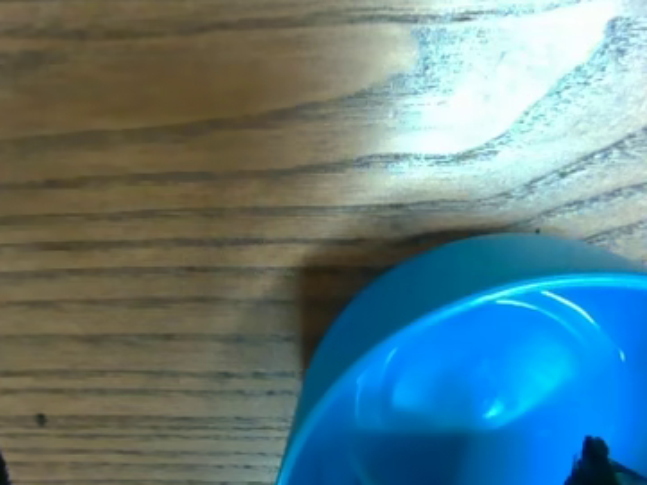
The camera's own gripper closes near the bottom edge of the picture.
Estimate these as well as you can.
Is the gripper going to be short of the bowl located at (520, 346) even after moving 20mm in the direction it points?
Yes.
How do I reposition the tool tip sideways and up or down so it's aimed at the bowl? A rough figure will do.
48mm right, then 5mm up.
